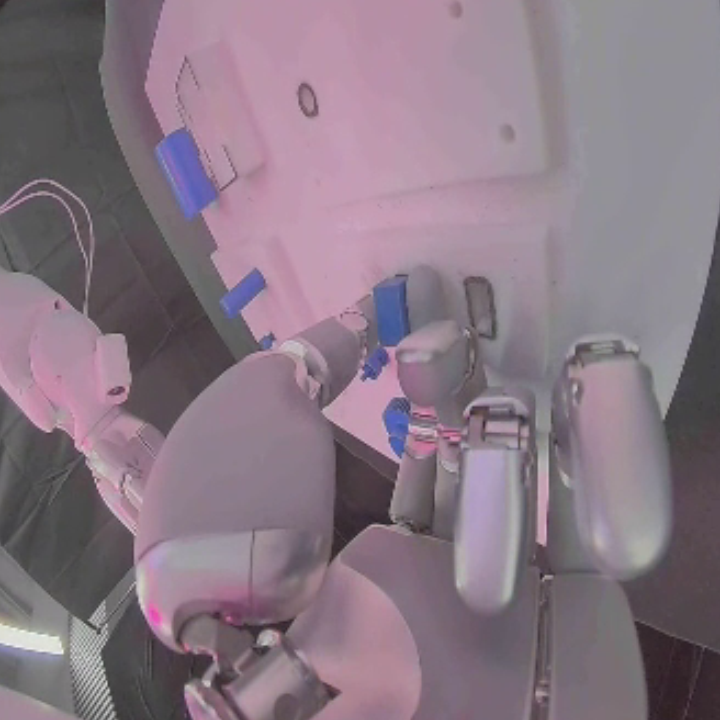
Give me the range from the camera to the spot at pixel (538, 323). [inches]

3.7 inches

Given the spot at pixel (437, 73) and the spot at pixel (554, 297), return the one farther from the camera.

the spot at pixel (554, 297)

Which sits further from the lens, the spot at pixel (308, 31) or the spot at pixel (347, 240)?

the spot at pixel (347, 240)

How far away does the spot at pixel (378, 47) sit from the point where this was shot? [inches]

3.0 inches

